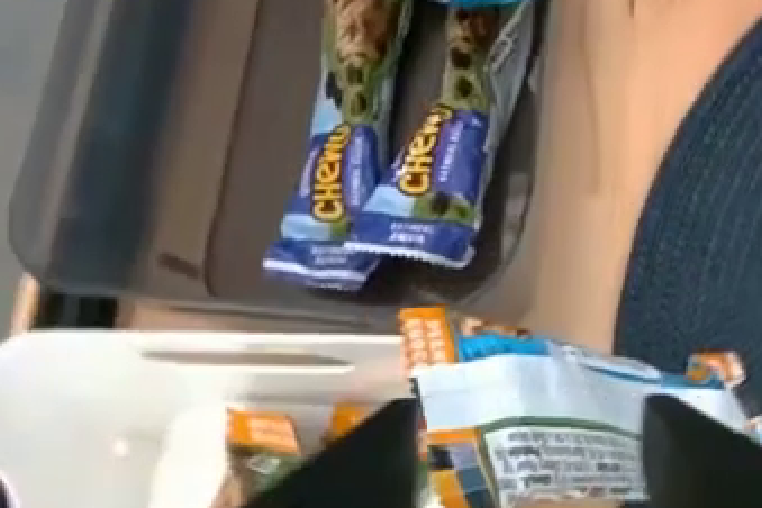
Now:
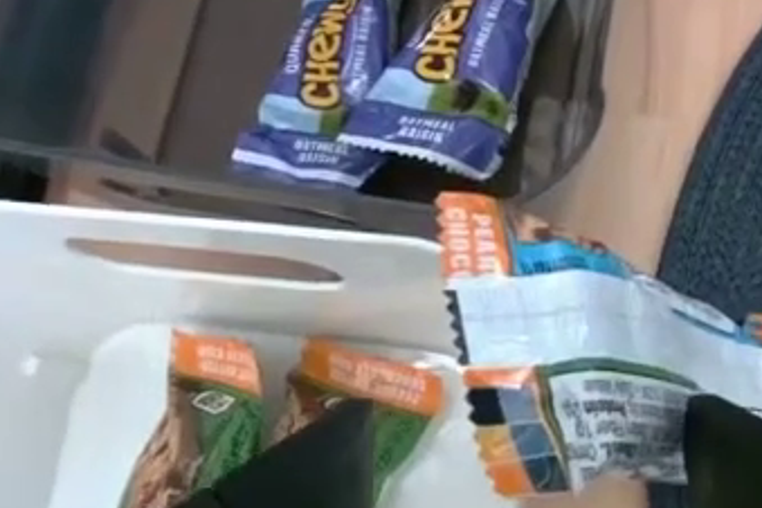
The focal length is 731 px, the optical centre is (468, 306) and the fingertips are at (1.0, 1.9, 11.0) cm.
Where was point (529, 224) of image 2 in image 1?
[469, 323]
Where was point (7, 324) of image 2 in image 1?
[102, 416]
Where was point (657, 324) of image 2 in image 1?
[573, 386]
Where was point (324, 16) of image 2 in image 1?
[326, 147]
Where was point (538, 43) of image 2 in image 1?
[499, 150]
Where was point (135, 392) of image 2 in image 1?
[201, 459]
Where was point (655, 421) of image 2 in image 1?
[567, 458]
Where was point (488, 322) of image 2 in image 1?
[440, 397]
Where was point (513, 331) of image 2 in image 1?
[458, 402]
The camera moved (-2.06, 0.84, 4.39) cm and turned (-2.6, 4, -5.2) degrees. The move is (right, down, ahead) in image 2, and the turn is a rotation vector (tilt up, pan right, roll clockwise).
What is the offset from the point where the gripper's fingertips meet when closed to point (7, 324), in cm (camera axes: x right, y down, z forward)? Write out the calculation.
Same point in image 1: (102, 416)
Lens distortion: small
Without the rotation = (102, 416) rotated by (2.6, -4, 5.2) degrees = (30, 349)
Parallax in y = 349 − 324 = 25 px
Pixels from centre = 349 − 306 = 43 px
Depth = (focal length × move down − pixels from centre × move ahead) / parallax = (731 × 0.84 − 43 × 4.39) / 25 = (614.04 − 188.77) / 25 = 425.27 / 25 = 17.0 cm
Right of the camera = (x − centre x) × depth / focal length = (7 − 468) × 17.0 / 731 = -10.7 cm
Down from the camera = (y − centre y) × depth / focal length = (324 − 306) × 17.0 / 731 = 0.4 cm
From the fingertips = (right, down, depth) − fingertips = (-10.7, 0.4, 17.0) − (1.0, 1.9, 11.0) = (-11.7, -1.5, 6.0) cm
Between the fingers? no
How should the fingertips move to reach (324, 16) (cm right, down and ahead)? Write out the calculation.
Same point in image 1: (326, 147)
Lens distortion: small
Without the rotation = (326, 147) rotated by (2.6, -4, 5.2) degrees = (287, 94)
Parallax in y = 94 − 16 = 78 px
Pixels from centre = 94 − 306 = -212 px
Depth = (focal length × move down − pixels from centre × move ahead) / parallax = (731 × 0.84 − (-212) × 4.39) / 78 = (614.04 − (-930.68)) / 78 = 1544.72 / 78 = 19.8 cm
Right of the camera = (x − centre x) × depth / focal length = (324 − 468) × 19.8 / 731 = -3.9 cm
Down from the camera = (y − centre y) × depth / focal length = (16 − 306) × 19.8 / 731 = -7.9 cm
From the fingertips = (right, down, depth) − fingertips = (-3.9, -7.9, 19.8) − (1.0, 1.9, 11.0) = (-4.9, -9.8, 8.8) cm
Between the fingers? no
